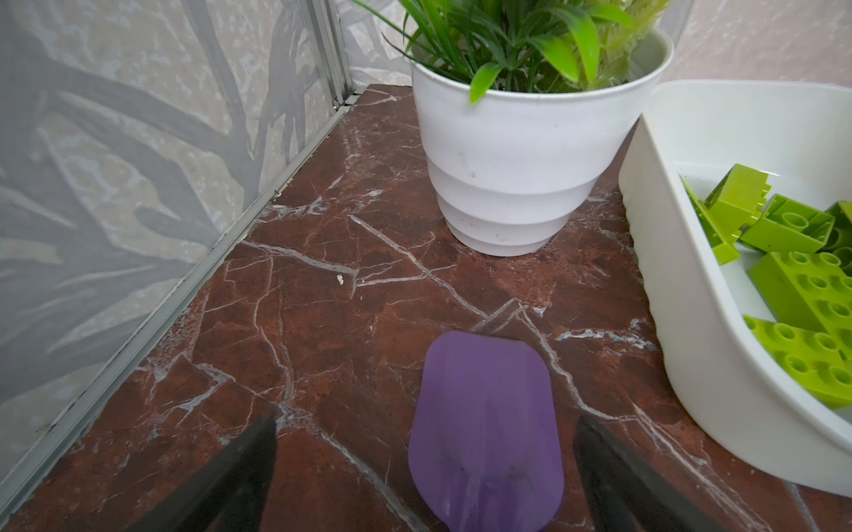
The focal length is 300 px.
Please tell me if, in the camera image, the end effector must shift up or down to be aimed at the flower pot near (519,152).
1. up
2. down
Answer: 1. up
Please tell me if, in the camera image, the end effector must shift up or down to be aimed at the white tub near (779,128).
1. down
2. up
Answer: 2. up
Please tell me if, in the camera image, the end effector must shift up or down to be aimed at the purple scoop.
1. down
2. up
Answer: 1. down
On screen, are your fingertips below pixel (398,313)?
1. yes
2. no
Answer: 1. yes
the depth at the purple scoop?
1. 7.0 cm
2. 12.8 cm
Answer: 2. 12.8 cm
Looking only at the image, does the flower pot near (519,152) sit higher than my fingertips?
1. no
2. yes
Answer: 2. yes
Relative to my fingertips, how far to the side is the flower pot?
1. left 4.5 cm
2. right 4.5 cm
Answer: 2. right 4.5 cm
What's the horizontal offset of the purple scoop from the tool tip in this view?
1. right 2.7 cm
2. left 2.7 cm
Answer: 1. right 2.7 cm
